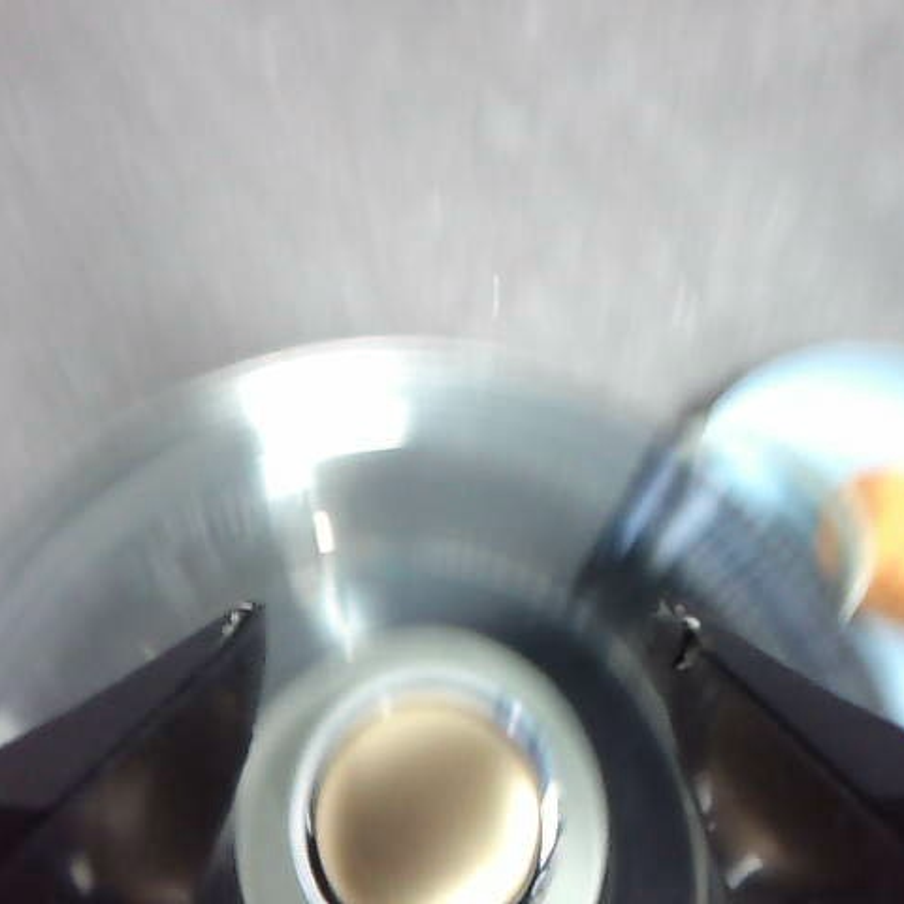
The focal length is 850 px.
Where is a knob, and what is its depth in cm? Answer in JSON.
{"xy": [419, 812], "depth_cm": 14.3}
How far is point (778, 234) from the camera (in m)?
0.449
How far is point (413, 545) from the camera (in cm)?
27.5
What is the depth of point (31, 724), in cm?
21.8
